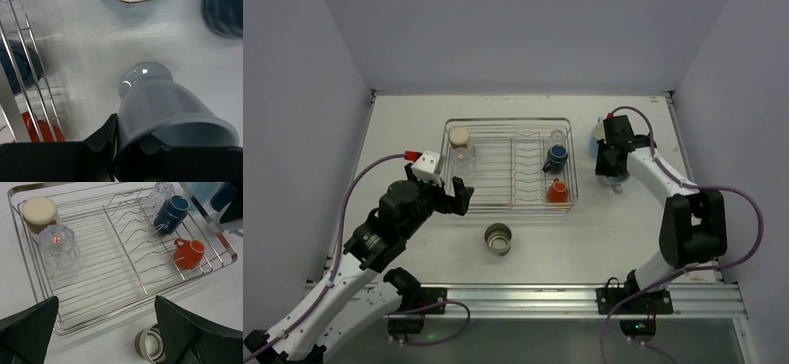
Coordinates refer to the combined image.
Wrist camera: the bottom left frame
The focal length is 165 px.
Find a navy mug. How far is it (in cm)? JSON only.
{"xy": [170, 213], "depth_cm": 38.9}
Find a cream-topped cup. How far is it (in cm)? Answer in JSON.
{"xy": [39, 211], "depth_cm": 31.0}
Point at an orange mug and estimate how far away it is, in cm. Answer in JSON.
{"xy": [190, 254], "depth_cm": 37.7}
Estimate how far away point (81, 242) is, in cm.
42.6
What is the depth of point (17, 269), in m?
0.375
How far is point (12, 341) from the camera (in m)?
0.082
